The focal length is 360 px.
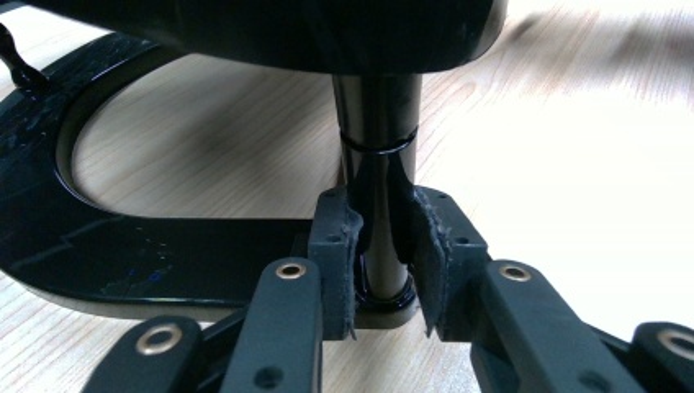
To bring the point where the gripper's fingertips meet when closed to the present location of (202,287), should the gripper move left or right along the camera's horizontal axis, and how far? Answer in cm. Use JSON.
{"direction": "left", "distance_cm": 5.1}

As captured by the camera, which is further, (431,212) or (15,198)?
(15,198)

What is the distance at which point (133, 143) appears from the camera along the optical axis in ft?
0.670

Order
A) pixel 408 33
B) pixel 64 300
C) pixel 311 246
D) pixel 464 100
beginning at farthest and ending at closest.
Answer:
1. pixel 464 100
2. pixel 64 300
3. pixel 311 246
4. pixel 408 33

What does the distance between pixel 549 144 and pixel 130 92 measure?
0.262 metres

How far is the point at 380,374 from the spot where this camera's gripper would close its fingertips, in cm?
5.0

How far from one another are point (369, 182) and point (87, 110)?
8.81 inches

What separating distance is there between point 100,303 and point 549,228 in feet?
0.524

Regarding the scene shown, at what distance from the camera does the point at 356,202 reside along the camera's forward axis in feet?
0.286

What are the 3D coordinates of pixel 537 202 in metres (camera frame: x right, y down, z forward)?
(0.083, 0.002, 0.154)

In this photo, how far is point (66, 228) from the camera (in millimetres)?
130

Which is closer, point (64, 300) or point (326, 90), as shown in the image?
point (64, 300)

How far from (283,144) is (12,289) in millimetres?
131

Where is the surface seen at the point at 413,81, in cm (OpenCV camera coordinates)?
(1.3, -2.2, 6.8)

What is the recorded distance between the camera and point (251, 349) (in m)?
0.052

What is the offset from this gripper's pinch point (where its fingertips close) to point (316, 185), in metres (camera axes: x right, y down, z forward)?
(-0.024, -0.013, 0.057)

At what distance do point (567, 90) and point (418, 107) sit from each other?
177mm

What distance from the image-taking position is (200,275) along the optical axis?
0.345 feet

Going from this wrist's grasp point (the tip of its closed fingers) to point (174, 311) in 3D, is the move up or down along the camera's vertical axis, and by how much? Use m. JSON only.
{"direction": "down", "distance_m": 0.025}

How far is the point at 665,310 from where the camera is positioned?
0.120m

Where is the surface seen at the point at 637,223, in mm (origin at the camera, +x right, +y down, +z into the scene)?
(118, 11, 143)

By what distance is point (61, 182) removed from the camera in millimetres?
160

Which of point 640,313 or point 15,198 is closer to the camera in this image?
point 640,313

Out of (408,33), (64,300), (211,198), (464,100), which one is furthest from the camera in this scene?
(464,100)

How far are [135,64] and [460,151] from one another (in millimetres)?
223

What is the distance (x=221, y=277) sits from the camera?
10.4 cm

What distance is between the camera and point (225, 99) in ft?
0.743
